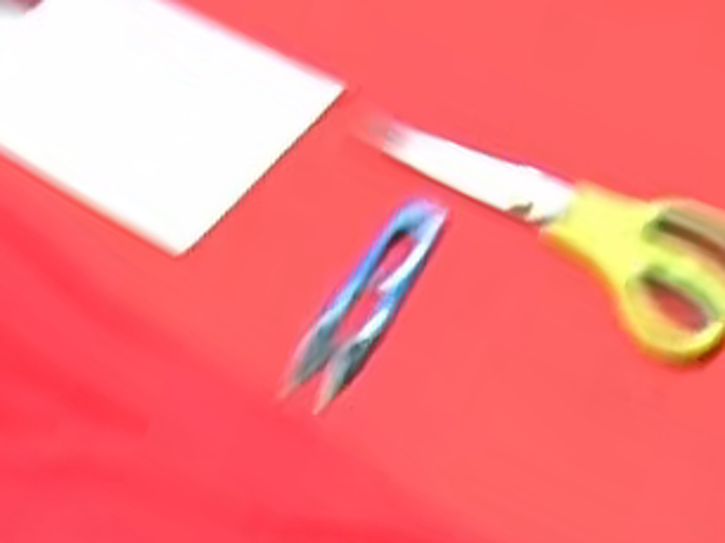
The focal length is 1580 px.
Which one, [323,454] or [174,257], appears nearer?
[323,454]

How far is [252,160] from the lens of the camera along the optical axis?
657 mm

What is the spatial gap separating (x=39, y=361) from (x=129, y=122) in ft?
0.46

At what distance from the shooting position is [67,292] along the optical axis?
1.961ft

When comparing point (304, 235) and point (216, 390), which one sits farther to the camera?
point (304, 235)

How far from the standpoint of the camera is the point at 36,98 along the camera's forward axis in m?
0.67

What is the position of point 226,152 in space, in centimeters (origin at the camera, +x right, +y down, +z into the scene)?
(-5.7, -4.9, 65.9)

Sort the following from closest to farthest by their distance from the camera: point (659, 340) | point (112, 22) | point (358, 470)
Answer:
point (358, 470) < point (659, 340) < point (112, 22)

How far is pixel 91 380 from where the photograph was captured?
569 millimetres

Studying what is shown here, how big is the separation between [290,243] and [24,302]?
0.368 feet

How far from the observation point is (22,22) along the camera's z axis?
0.69m

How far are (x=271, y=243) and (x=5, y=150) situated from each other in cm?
11.8

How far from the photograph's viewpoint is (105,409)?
1.848 feet

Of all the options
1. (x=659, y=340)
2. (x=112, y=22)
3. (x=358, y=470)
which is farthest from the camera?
(x=112, y=22)

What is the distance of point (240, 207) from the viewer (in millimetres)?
647

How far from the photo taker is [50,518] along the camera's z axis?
1.722 feet

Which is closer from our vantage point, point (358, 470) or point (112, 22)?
point (358, 470)

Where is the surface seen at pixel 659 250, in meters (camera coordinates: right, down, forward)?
(0.123, -0.009, 0.654)

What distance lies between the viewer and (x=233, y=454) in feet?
1.83

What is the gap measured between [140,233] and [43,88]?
3.28 inches

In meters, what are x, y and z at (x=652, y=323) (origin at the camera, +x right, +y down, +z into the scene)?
(0.116, 0.021, 0.631)

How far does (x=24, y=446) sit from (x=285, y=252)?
143 millimetres

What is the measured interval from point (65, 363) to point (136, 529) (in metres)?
0.07
